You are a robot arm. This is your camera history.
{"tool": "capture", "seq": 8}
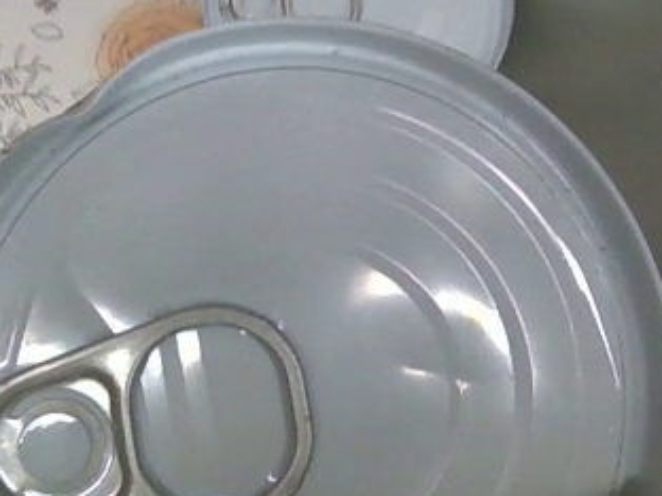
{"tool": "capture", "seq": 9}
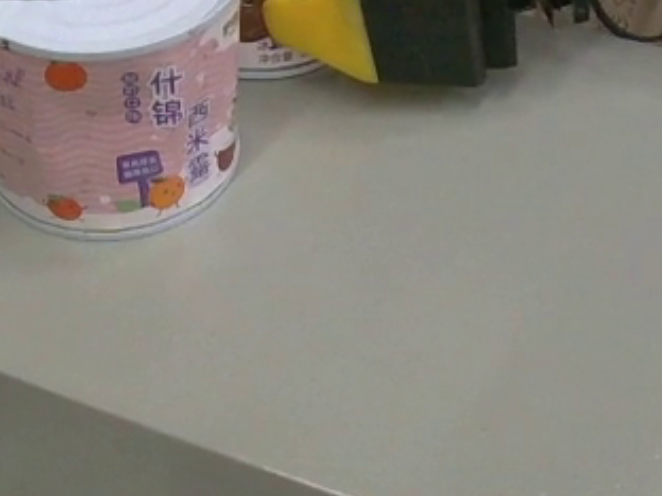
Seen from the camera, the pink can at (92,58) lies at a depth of 7 inches.
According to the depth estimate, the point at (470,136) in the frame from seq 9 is 10 inches from the camera.
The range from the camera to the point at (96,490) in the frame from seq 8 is 3 inches.
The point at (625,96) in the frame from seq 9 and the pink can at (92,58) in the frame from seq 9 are 7 inches apart.
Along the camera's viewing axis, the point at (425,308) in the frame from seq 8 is 3 inches out.
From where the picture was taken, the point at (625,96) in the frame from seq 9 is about 11 inches away.
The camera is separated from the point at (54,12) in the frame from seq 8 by 10 inches.
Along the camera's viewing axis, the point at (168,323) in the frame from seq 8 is 3 inches out.
